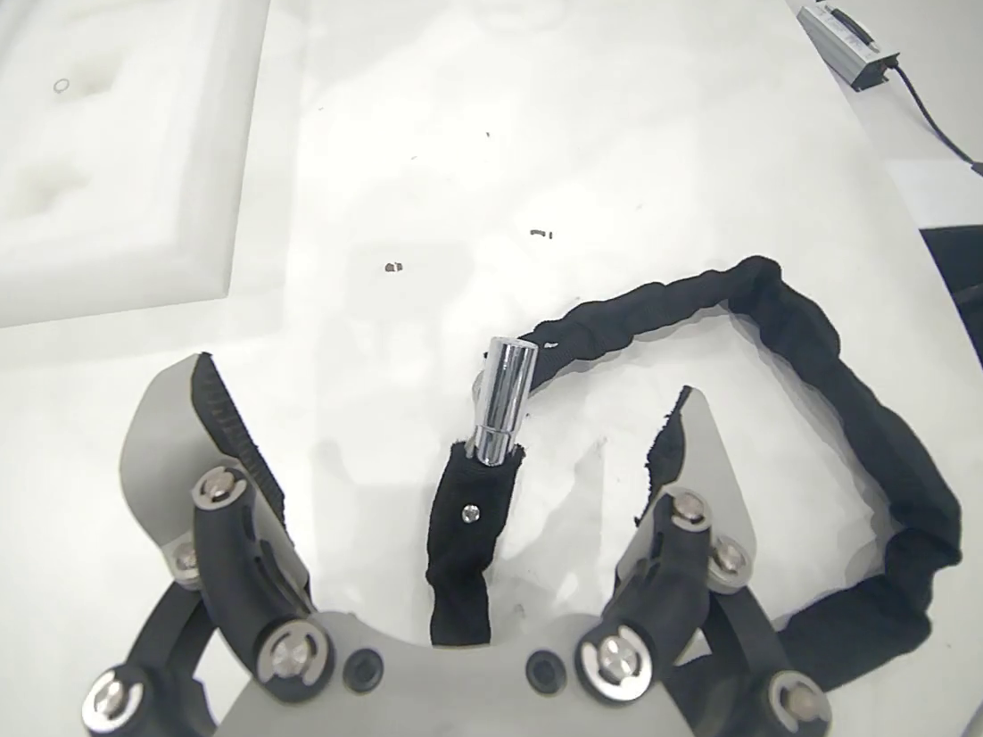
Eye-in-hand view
Q1. With the gripper opened to 9 millimeters, will the chrome cylinder fit between the fingers? Yes or no?
A1. No

Q2. Looking at this photo, what's the depth of the chrome cylinder, in mm?
A2. 156 millimeters

Q3. how long the chrome cylinder is, in mm?
A3. 49 millimeters

